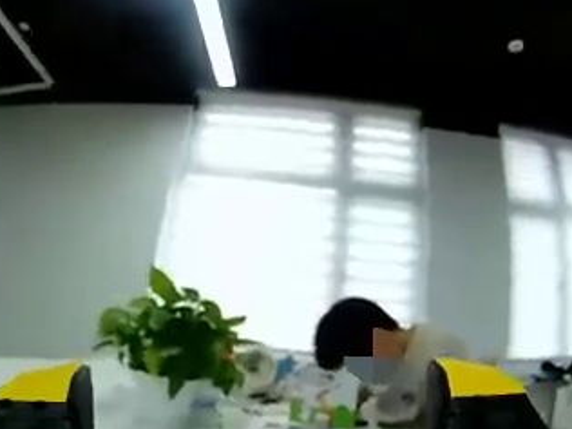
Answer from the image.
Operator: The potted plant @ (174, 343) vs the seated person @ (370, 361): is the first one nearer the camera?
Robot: yes
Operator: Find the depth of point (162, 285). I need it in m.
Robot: 0.90 metres
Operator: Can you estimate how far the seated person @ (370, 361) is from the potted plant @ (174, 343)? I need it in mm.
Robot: 608 millimetres
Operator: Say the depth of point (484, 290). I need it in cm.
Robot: 231 centimetres
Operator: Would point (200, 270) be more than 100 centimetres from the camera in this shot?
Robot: yes
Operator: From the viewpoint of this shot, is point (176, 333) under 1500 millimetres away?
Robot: yes
